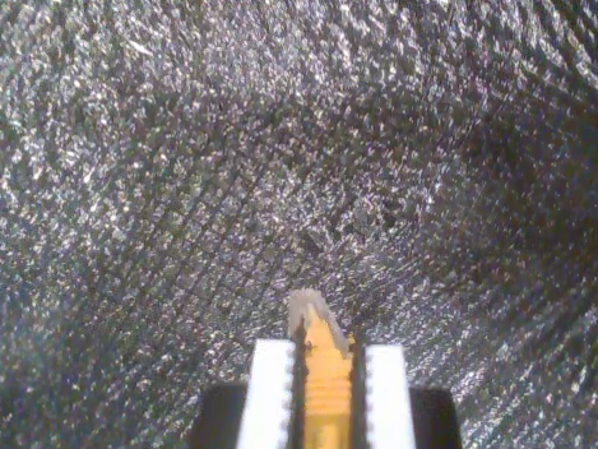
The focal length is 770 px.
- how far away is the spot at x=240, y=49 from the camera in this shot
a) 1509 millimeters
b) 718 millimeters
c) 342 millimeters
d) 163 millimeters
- c
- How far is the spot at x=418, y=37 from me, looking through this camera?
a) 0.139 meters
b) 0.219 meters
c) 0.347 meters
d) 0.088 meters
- c
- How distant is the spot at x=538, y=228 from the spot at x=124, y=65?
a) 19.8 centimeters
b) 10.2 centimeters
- a
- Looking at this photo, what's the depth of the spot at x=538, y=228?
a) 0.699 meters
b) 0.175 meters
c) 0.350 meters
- c
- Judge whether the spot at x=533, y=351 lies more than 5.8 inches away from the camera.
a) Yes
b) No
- a
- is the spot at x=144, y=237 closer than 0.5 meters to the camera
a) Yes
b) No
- a
